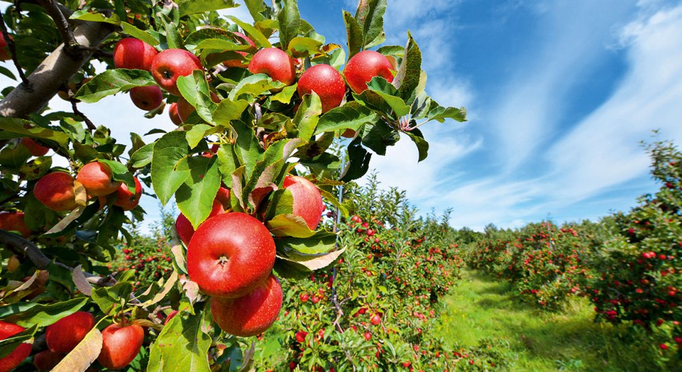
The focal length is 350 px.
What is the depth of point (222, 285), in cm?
28.2
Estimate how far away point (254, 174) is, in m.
0.307
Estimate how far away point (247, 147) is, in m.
0.329
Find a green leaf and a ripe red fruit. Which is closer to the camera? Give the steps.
Green leaf: pixel (113, 83), depth ≈ 39.9 cm
Ripe red fruit: pixel (231, 255), depth ≈ 28.4 cm
Compare the depths: 28.4 < 39.9
Closer to the camera: ripe red fruit
